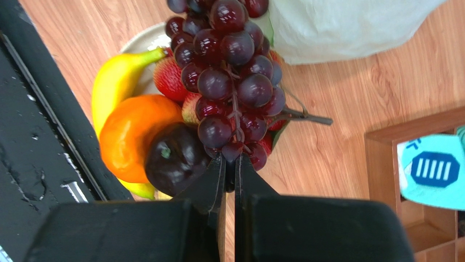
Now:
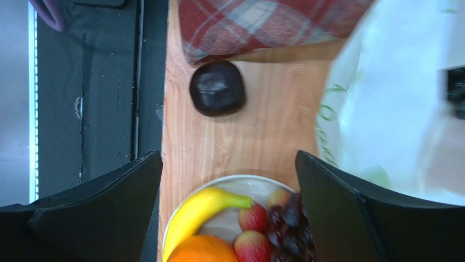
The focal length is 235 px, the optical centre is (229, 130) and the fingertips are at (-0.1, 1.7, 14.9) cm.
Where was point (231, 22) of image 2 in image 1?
out of view
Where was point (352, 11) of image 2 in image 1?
out of view
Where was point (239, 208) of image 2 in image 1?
[155, 61]
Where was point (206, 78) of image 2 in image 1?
out of view
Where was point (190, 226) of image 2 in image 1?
[115, 96]
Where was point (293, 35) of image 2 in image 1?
out of view
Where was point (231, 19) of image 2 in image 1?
out of view
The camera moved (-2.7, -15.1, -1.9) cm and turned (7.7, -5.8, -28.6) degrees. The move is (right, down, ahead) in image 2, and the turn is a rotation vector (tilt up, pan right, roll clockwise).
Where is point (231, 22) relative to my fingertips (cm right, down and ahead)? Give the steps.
In image 1: out of view, so can't triangulate
Depth ≈ 25.1 cm
Right of the camera = (x − centre x) × depth ÷ focal length = (231 − 229) × 25.1 ÷ 235 = 0.2 cm
Down from the camera = (y − centre y) × depth ÷ focal length = (22 − 130) × 25.1 ÷ 235 = -11.5 cm
Offset = (right, down, depth) − fingertips = (0.2, -11.5, 25.1) − (-0.1, 1.7, 14.9) = (0.3, -13.2, 10.2) cm
If I closed now, would that point be between the fingertips? no
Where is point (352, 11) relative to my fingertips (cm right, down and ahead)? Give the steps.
In image 1: out of view, so can't triangulate
Depth ≈ 21.6 cm
Right of the camera = (x − centre x) × depth ÷ focal length = (352 − 229) × 21.6 ÷ 235 = 11.3 cm
Down from the camera = (y − centre y) × depth ÷ focal length = (11 − 130) × 21.6 ÷ 235 = -10.9 cm
Offset = (right, down, depth) − fingertips = (11.3, -10.9, 21.6) − (-0.1, 1.7, 14.9) = (11.4, -12.6, 6.7) cm
If I closed now, would that point be between the fingertips? no
